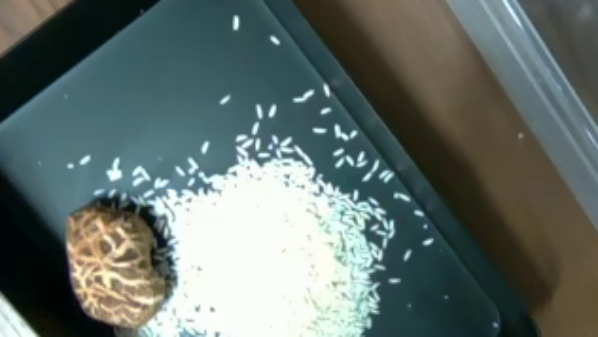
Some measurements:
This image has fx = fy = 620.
Q: Could you estimate how far point (228, 27) is from the camera?
A: About 0.32 metres from the camera.
Q: What depth would a depth sensor at the camera report for point (80, 112)?
A: Around 0.33 metres.
Q: distance from point (57, 324) to point (587, 324)?
A: roughly 0.28 metres
